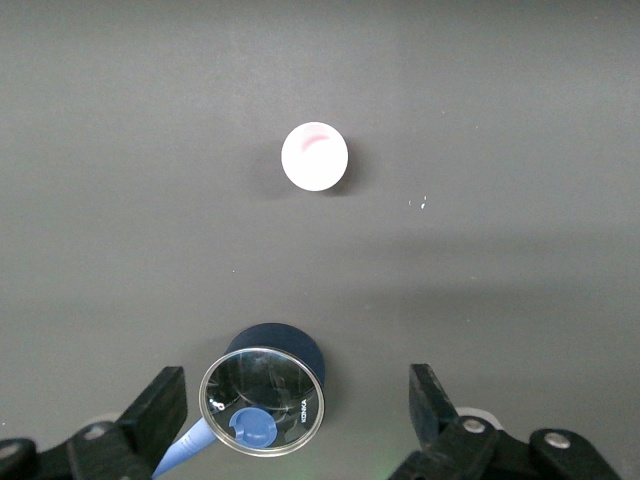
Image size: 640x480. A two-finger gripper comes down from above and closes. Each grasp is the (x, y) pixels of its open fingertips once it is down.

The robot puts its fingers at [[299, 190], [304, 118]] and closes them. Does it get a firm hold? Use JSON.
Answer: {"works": true}

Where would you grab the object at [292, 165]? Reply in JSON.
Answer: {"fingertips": [[315, 118], [324, 191]]}

